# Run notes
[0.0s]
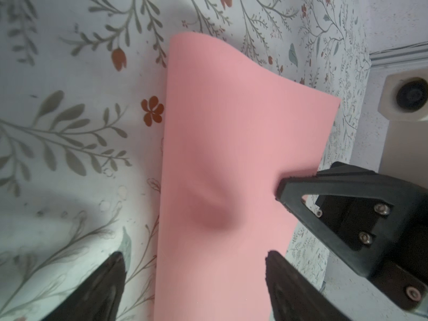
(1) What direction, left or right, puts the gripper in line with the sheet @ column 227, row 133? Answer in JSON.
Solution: {"value": "right"}
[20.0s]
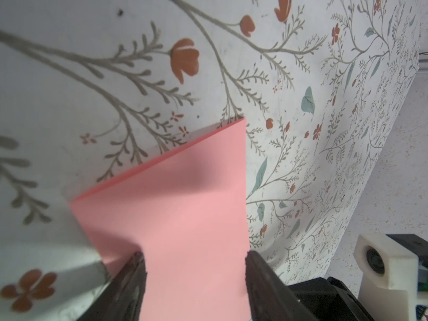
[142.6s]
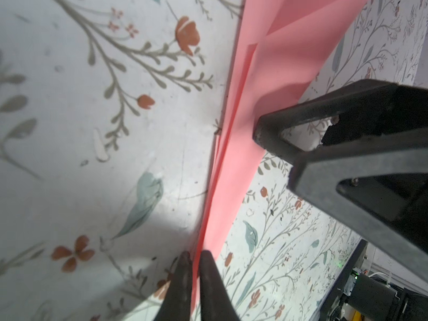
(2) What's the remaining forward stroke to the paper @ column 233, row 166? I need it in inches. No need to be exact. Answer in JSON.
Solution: {"value_in": 1}
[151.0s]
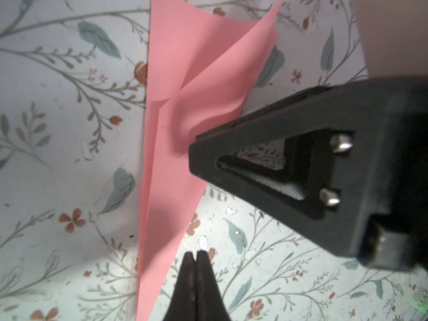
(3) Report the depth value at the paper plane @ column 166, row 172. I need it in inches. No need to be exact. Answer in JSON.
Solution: {"value_in": 5}
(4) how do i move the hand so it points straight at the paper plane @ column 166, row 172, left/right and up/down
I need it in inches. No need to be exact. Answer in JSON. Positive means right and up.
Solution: {"right_in": -1, "up_in": 1}
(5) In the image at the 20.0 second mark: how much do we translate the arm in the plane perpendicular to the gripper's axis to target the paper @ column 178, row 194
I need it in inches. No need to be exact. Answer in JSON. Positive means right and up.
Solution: {"right_in": 0, "up_in": 1}
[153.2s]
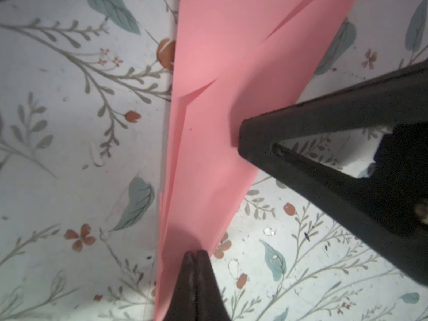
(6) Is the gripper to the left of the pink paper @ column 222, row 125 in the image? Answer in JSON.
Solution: {"value": true}
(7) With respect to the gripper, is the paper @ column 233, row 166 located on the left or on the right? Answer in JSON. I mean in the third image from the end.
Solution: {"value": "right"}
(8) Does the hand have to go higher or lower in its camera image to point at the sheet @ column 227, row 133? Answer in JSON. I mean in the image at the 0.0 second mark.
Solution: {"value": "up"}
